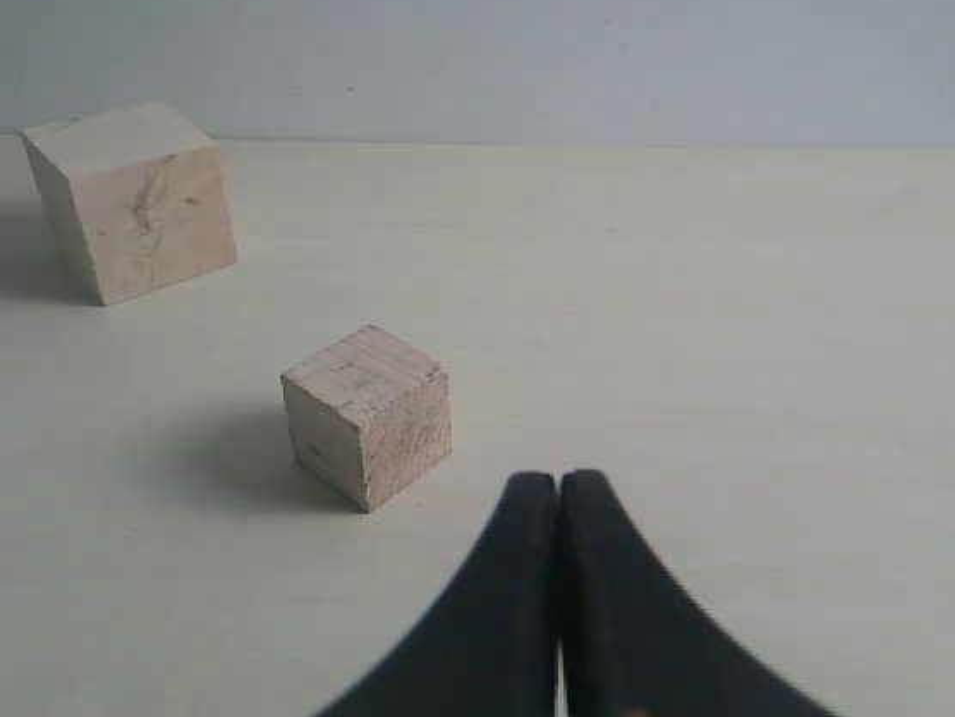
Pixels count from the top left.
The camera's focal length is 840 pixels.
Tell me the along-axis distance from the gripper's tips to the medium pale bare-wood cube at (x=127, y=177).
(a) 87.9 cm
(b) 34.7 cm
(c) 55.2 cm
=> b
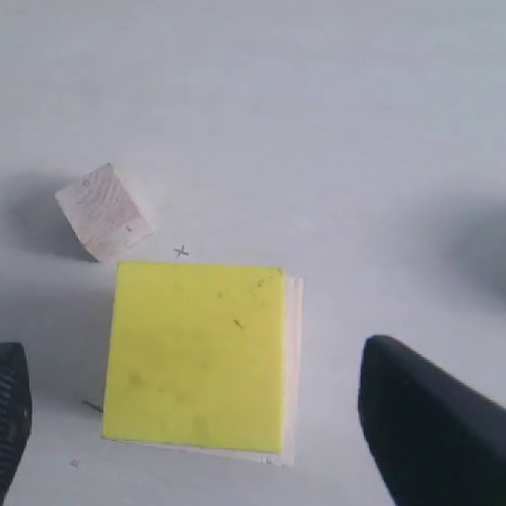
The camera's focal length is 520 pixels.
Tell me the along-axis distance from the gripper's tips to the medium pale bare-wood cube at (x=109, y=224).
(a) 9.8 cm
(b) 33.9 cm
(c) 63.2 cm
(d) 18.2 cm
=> d
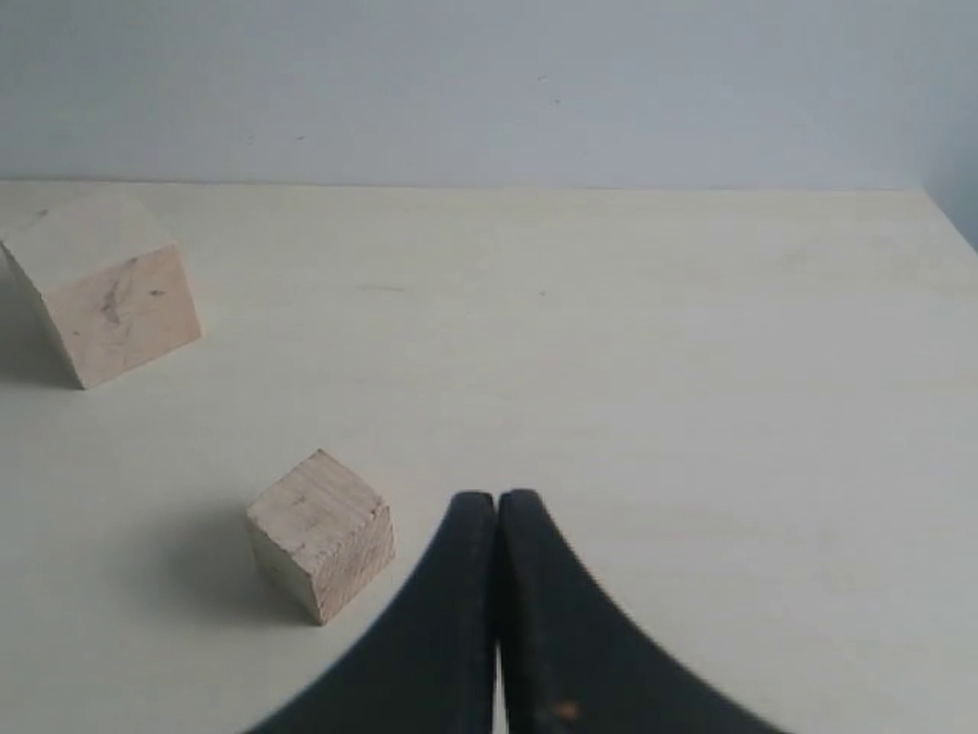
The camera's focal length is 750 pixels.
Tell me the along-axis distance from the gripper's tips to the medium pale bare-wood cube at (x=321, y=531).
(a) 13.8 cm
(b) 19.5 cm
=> b
